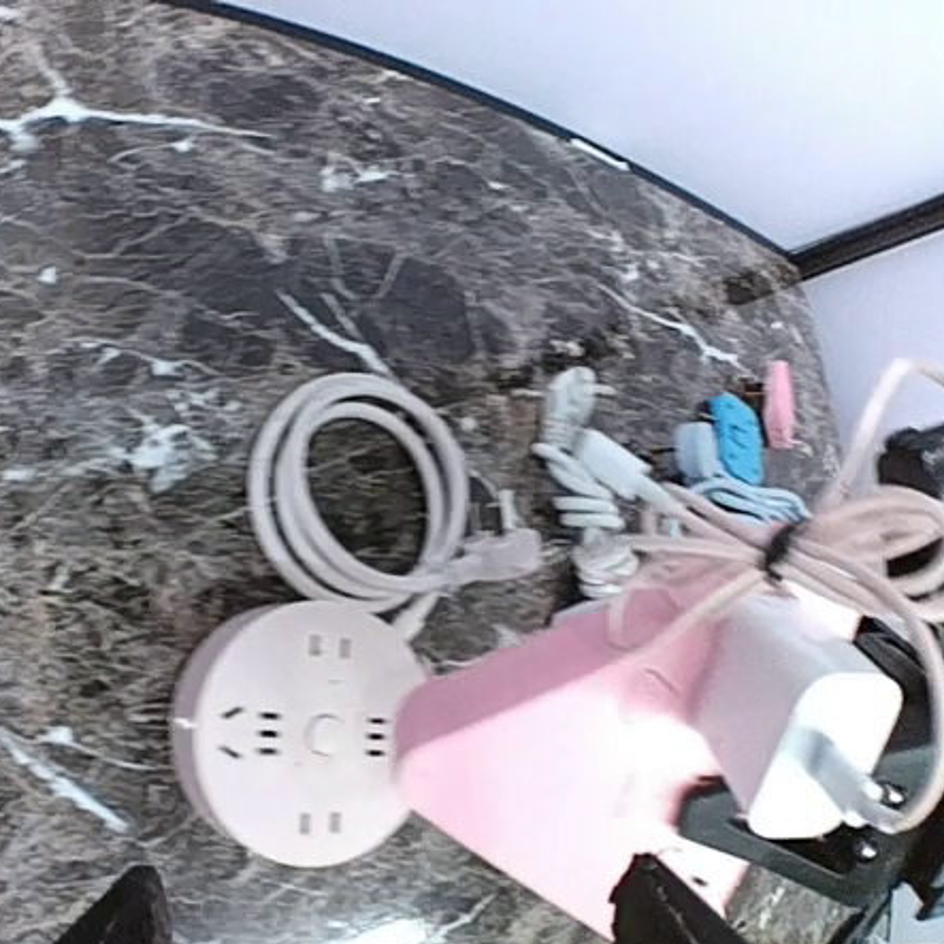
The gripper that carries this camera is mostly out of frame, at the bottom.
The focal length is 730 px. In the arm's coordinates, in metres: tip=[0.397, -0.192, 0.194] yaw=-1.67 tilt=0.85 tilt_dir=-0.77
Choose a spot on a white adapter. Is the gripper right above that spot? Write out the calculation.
White adapter: at (290, 693)
Where the gripper would land: (99, 759)
Error right in the picture: about 0.063 m
Error up in the picture: about 0.025 m
Picture right, in the arm's axes = (cos(yaw), sin(yaw)) = (cos(-1.67), sin(-1.67)) = (-0.099, -0.995)
Picture up, in the arm's axes = (-sin(yaw), cos(yaw)) = (0.995, -0.099)
Move = error right * picture right + error up * picture up = 0.063 * (-0.099, -0.995) + 0.025 * (0.995, -0.099) = (0.019, -0.065) m
Target = tip + move = (0.397, -0.192) + (0.019, -0.065) = (0.416, -0.257) m
Length of the move = sqrt(0.019^2 + (-0.065)^2) = 0.068 m
Lined up (within 0.02 m)? 0.068 >= 0.02, so no
